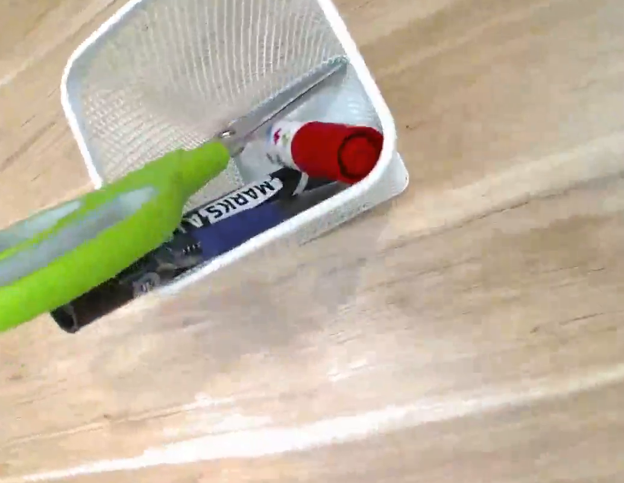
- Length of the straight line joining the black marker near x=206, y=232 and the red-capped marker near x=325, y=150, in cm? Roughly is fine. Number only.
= 4
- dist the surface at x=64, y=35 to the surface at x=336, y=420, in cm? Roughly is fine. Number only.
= 28
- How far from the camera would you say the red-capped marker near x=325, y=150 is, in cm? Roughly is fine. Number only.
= 19
